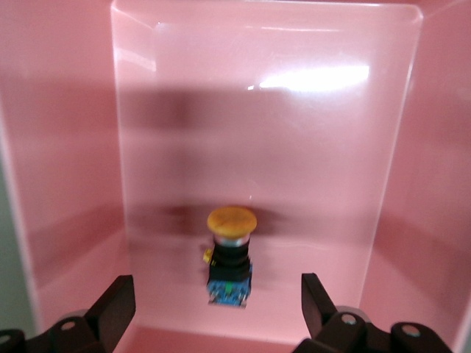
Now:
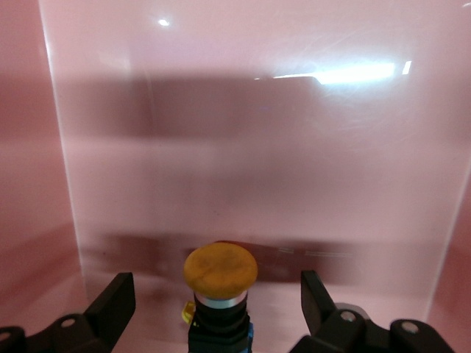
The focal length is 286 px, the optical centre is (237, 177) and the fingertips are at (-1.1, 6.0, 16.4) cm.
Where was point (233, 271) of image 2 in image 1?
[241, 221]
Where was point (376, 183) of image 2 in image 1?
[334, 165]
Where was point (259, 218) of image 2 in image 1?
[257, 189]
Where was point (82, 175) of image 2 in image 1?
[132, 160]
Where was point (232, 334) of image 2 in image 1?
[239, 266]
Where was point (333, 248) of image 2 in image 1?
[307, 210]
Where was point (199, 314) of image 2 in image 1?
[216, 253]
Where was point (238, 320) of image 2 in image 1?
[243, 257]
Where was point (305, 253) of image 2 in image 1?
[289, 214]
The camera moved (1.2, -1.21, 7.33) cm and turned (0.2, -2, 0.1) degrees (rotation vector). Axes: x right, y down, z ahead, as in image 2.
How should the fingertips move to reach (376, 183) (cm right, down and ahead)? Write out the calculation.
Same point in image 1: (334, 165)
Lens distortion: small
With the camera's turn undone = (334, 165) rotated by (-0.2, 2, -0.1) degrees = (345, 166)
Parallax in x = 345 - 376 = -31 px
Pixels from centre = 345 - 237 = 108 px
Depth = (focal length · move right - pixels from centre · move ahead) / parallax = (286 · 1.2 - 108 · 7.33) / (-31) = (343.2 - 791.64) / (-31) = -448.44 / (-31) = 14.5 cm
Right of the camera = (x - centre x) · depth / focal length = (376 - 237) · 14.5 / 286 = 7.0 cm
Down from the camera = (y - centre y) · depth / focal length = (183 - 177) · 14.5 / 286 = 0.3 cm
Offset = (right, down, depth) - fingertips = (7.0, 0.3, 14.5) - (-1.1, 6.0, 16.4) = (8.1, -5.7, -1.9) cm
Between the fingers? no
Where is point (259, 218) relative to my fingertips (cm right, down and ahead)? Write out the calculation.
Same point in image 1: (257, 189)
Lens distortion: small
With the camera's turn undone = (257, 189) rotated by (-0.2, 2, -0.1) degrees = (267, 190)
Parallax in y = 190 - 218 = -28 px
Pixels from centre = 190 - 177 = 13 px
Depth = (focal length · move down - pixels from centre · move ahead) / parallax = (286 · (-1.21) - 13 · 7.33) / (-28) = (-346.06 - 95.29) / (-28) = -441.35 / (-28) = 15.8 cm
Right of the camera = (x - centre x) · depth / focal length = (259 - 237) · 15.8 / 286 = 1.2 cm
Down from the camera = (y - centre y) · depth / focal length = (218 - 177) · 15.8 / 286 = 2.3 cm
Offset = (right, down, depth) - fingertips = (1.2, 2.3, 15.8) - (-1.1, 6.0, 16.4) = (2.3, -3.7, -0.6) cm
Between the fingers? no
